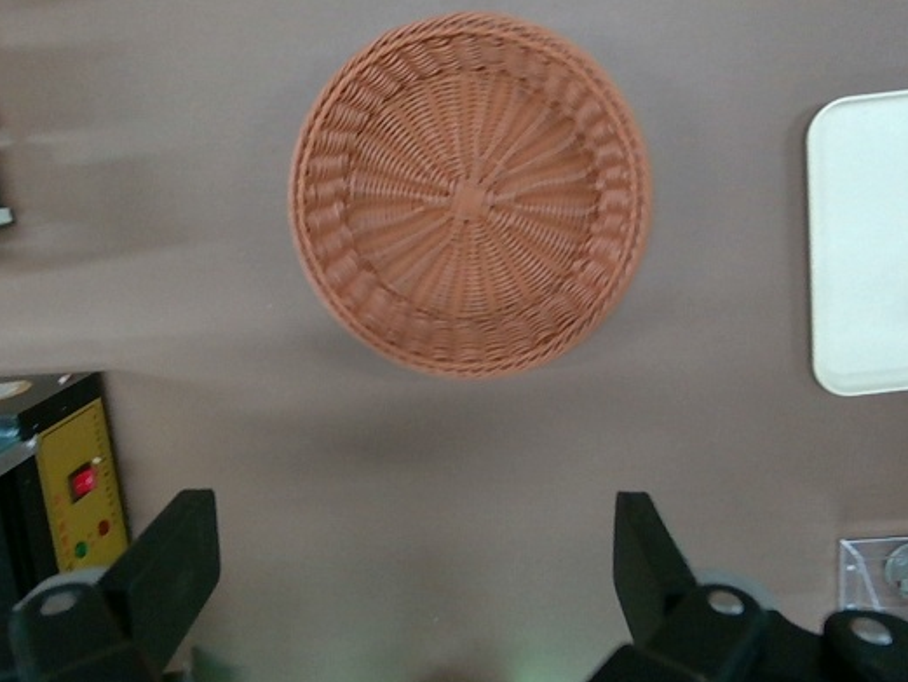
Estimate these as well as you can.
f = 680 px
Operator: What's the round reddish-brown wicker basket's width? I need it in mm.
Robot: 289
